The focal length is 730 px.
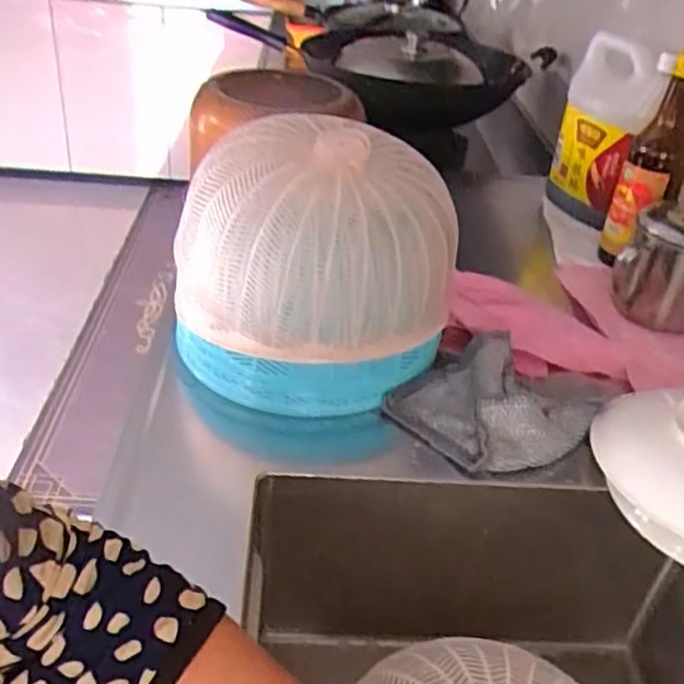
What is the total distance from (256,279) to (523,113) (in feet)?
3.582

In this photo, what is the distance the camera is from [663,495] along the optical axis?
538 millimetres

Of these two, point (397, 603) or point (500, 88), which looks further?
point (500, 88)

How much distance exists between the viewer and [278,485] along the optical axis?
1.847 feet

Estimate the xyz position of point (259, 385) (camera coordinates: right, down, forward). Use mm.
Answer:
(-68, 36, 603)

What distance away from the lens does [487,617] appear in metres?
0.669

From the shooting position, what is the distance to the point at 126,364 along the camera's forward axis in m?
2.141

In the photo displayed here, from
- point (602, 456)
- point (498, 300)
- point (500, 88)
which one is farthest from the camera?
point (500, 88)

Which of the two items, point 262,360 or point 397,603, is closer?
point 262,360

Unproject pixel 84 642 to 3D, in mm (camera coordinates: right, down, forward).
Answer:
(-118, 138, 336)

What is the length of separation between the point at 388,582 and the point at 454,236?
0.994 feet

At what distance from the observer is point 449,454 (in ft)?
1.932

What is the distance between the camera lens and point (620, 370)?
0.697 m

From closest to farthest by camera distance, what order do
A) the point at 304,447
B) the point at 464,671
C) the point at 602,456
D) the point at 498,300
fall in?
the point at 464,671
the point at 602,456
the point at 304,447
the point at 498,300

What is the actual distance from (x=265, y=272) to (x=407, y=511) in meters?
0.220

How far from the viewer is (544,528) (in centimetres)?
61.1

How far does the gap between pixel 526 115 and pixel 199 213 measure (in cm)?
107.0

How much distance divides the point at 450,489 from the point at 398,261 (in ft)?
0.602

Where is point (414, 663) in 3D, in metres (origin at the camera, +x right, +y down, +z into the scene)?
(0.053, 0.232, 0.528)

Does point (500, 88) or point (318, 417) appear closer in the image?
point (318, 417)

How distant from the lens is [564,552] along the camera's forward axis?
626mm

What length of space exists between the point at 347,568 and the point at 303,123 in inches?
14.98

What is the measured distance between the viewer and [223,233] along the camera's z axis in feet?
1.864
